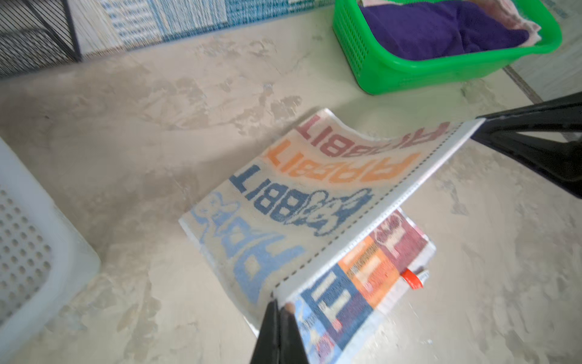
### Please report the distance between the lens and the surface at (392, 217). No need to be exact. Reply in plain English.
Seen from the camera, the surface at (392, 217) lies at a depth of 31cm.

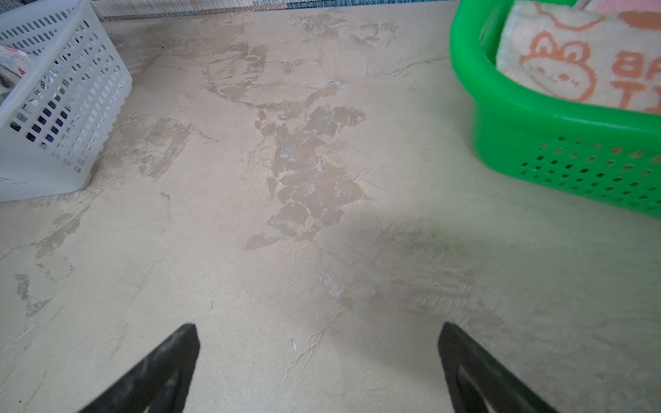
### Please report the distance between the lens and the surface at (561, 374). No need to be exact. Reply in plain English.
Seen from the camera, the surface at (561, 374) lies at a depth of 15cm.

